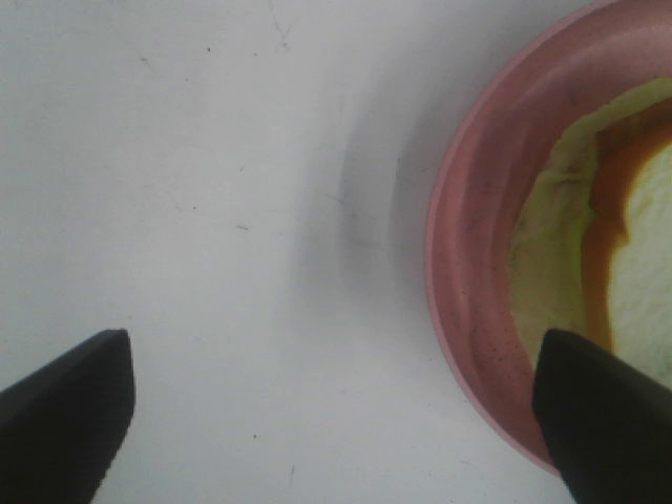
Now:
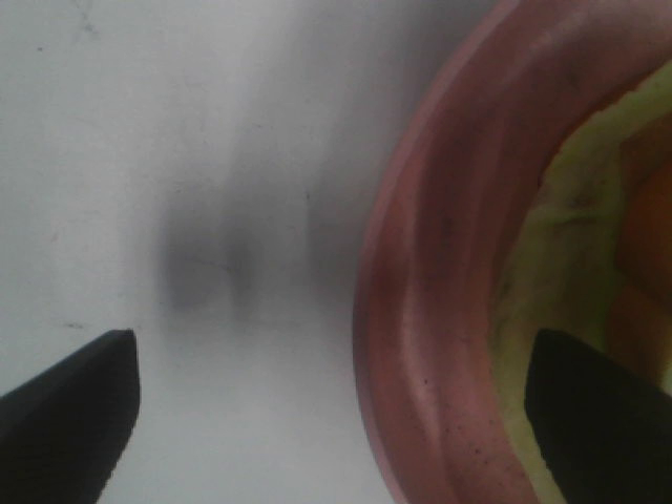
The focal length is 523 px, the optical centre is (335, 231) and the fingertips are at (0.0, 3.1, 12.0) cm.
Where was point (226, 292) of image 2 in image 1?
[339, 217]
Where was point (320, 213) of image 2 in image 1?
[405, 173]
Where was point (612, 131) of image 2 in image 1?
[593, 126]
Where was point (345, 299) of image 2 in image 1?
[417, 232]
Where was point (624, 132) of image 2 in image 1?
[600, 127]
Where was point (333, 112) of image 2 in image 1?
[420, 108]
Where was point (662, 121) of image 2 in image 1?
[623, 121]
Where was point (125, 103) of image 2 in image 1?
[297, 91]
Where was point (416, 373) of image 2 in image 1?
[457, 285]
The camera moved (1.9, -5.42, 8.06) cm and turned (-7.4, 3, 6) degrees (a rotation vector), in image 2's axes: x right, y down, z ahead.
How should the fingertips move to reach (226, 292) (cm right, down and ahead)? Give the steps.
In image 1: (339, 217)
Lens distortion: small
Corrected for the turn = (339, 217) rotated by (7.4, -3, -6) degrees = (306, 150)
Parallax in y = 150 - 292 = -142 px
Pixels from centre = 150 - 231 = -81 px
Depth = (focal length × move down - pixels from centre × move ahead) / parallax = (523 × (-5.42) - (-81) × 8.06) / (-142) = (-2834.66 - (-652.86)) / (-142) = -2181.8 / (-142) = 15.4 cm
Right of the camera = (x - centre x) × depth / focal length = (226 - 335) × 15.4 / 523 = -3.2 cm
Down from the camera = (y - centre y) × depth / focal length = (292 - 231) × 15.4 / 523 = 1.8 cm
From the fingertips = (right, down, depth) - fingertips = (-3.2, 1.8, 15.4) - (0.0, 3.1, 12.0) = (-3.2, -1.3, 3.4) cm
Between the fingers? no
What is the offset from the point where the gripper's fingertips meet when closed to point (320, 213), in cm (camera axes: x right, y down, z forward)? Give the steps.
In image 1: (405, 173)
Lens distortion: small
Corrected for the turn = (405, 173) rotated by (7.4, -3, -6) degrees = (369, 98)
Parallax in y = 98 - 213 = -115 px
Pixels from centre = 98 - 231 = -133 px
Depth = (focal length × move down - pixels from centre × move ahead) / parallax = (523 × (-5.42) - (-133) × 8.06) / (-115) = (-2834.66 - (-1071.98)) / (-115) = -1762.68 / (-115) = 15.3 cm
Right of the camera = (x - centre x) × depth / focal length = (320 - 335) × 15.3 / 523 = -0.4 cm
Down from the camera = (y - centre y) × depth / focal length = (213 - 231) × 15.3 / 523 = -0.5 cm
From the fingertips = (right, down, depth) - fingertips = (-0.4, -0.5, 15.3) - (0.0, 3.1, 12.0) = (-0.4, -3.6, 3.3) cm
Between the fingers? no
